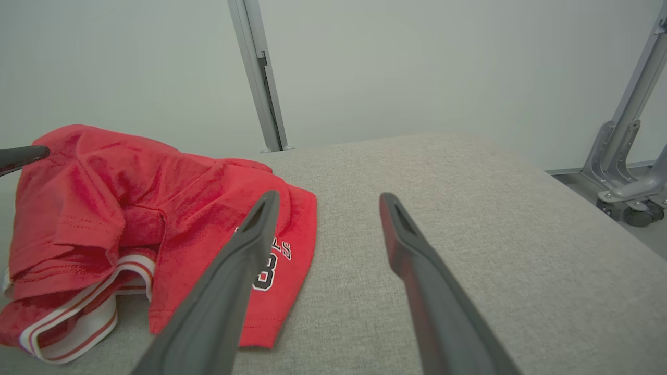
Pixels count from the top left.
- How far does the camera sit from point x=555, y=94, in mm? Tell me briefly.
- It's about 697 millimeters away.
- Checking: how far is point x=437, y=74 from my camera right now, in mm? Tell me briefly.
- The depth is 660 millimeters.
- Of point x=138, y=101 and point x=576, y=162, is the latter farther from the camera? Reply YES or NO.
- YES
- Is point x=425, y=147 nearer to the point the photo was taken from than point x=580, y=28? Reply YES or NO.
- YES
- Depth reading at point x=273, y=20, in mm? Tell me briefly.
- Roughly 580 millimeters from the viewpoint.
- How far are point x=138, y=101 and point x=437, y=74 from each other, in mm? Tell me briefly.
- Somewhere around 787 millimeters.
